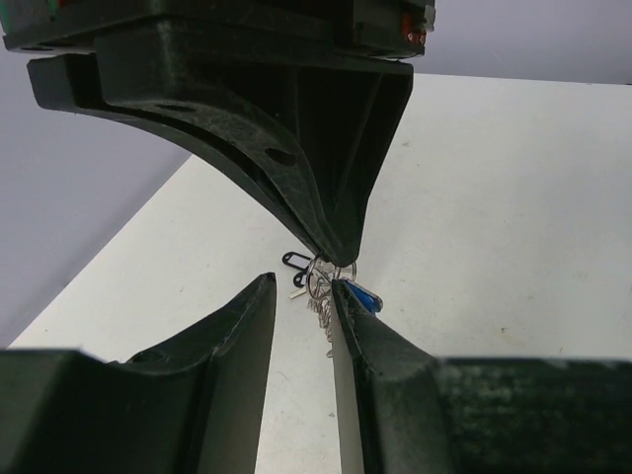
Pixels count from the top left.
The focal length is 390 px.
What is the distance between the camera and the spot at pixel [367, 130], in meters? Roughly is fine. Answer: 0.14 m
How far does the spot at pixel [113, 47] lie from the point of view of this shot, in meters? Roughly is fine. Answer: 0.07 m
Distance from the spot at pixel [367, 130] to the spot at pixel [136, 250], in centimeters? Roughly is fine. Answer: 57 cm
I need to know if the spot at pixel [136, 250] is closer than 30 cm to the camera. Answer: no
